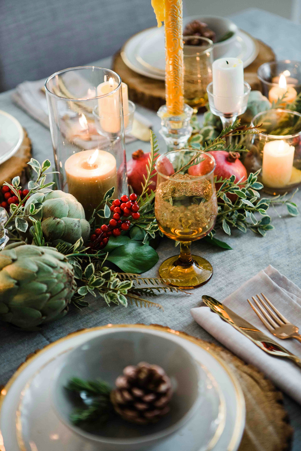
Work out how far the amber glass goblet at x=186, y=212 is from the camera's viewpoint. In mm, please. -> 798 millimetres.
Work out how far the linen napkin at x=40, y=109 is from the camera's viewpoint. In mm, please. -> 1179 millimetres.
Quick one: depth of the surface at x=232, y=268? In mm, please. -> 860 millimetres.
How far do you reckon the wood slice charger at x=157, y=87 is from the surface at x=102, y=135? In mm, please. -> 341 millimetres.
